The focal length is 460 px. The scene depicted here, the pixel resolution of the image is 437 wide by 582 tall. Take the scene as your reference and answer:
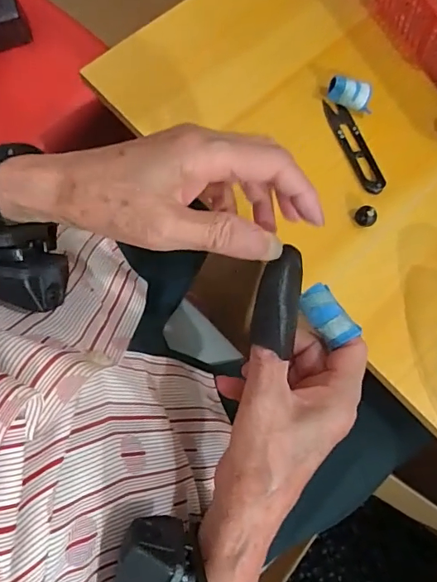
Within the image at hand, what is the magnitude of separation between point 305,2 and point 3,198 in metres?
0.386

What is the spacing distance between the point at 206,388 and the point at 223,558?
0.486 ft

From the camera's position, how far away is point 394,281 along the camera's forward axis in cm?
38.6

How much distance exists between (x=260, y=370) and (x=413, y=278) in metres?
0.209

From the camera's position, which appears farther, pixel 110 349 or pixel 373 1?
pixel 373 1

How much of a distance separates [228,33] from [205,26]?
0.076 ft

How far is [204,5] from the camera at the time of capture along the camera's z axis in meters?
0.448

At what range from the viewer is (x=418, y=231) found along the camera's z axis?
1.294 ft

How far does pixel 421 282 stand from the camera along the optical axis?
38.4cm

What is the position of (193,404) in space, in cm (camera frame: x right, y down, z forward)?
(-1.9, 8.5, 34.2)

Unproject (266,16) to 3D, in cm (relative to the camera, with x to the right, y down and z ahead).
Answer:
(4.8, -27.1, 45.2)

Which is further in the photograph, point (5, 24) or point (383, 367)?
point (5, 24)

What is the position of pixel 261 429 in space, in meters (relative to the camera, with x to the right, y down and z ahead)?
(0.022, 0.070, 0.231)

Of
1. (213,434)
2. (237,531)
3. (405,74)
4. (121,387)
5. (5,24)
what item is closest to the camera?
(237,531)

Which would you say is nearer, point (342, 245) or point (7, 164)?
point (7, 164)

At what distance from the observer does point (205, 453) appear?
13.06 inches

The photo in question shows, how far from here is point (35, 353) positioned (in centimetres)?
23.5

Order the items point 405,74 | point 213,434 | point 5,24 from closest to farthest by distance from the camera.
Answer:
point 213,434 < point 405,74 < point 5,24

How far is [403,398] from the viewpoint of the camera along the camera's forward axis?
362 mm

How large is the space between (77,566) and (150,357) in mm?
139

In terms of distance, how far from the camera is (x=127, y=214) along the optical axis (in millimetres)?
220

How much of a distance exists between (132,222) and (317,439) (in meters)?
0.145

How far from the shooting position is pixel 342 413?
24.4 centimetres
